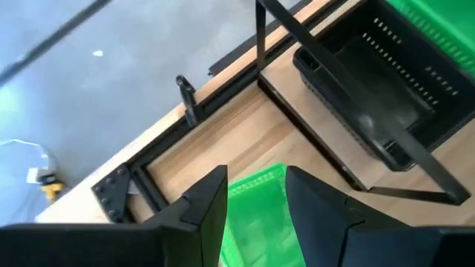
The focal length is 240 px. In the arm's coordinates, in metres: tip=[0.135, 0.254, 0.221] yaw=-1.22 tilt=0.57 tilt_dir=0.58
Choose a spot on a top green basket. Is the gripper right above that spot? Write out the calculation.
Top green basket: pixel (450, 27)
Going straight down, the gripper lands at: (272, 183)
Gap right in the image ≈ 0.189 m
Gap up in the image ≈ 0.155 m
Image right, in the arm's axes = (cos(yaw), sin(yaw)) = (cos(-1.22), sin(-1.22)) = (0.344, -0.939)
Image up, in the arm's axes = (-sin(yaw), cos(yaw)) = (0.939, 0.344)
Move = gap right * image right + gap up * image up = 0.189 * (0.344, -0.939) + 0.155 * (0.939, 0.344) = (0.211, -0.124) m
New position = tip + move = (0.135, 0.254) + (0.211, -0.124) = (0.346, 0.130) m
Length of the move = sqrt(0.211^2 + (-0.124)^2) = 0.245 m
Lined up (within 0.02 m)? 0.245 >= 0.02, so no
